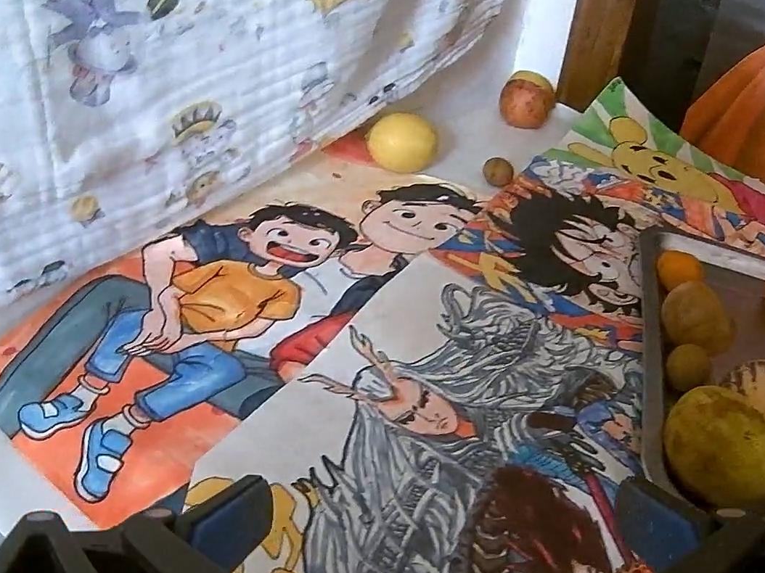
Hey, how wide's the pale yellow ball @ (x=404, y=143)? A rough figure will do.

6 centimeters

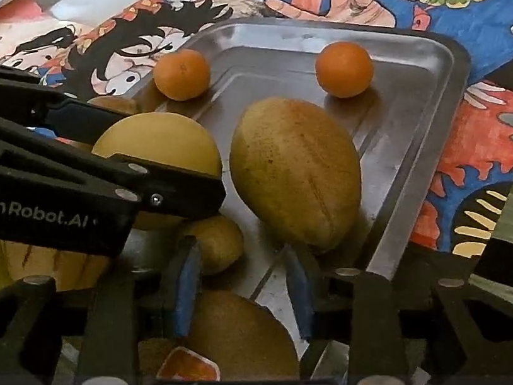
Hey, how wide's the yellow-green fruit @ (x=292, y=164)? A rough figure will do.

6 centimeters

